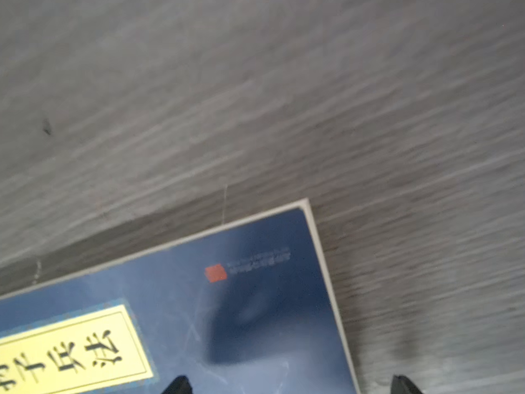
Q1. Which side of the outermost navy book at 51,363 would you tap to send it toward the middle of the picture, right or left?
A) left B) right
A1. A

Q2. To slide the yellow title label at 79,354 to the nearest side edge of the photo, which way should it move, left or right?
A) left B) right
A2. A

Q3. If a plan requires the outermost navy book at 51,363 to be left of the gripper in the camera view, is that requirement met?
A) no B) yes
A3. B

